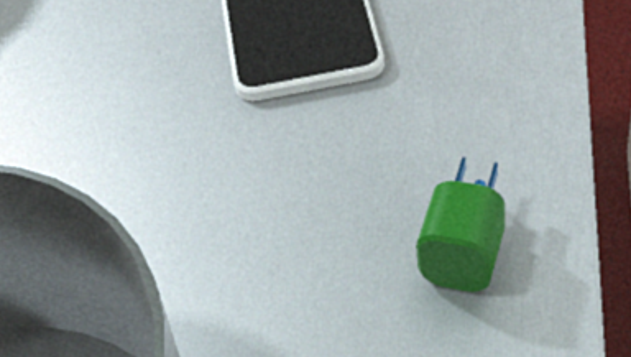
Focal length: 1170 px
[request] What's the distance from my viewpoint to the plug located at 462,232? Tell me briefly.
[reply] 0.427 m, roughly.
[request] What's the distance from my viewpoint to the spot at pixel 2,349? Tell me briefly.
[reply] 0.450 m, roughly.
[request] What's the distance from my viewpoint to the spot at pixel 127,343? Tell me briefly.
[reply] 0.436 m, roughly.
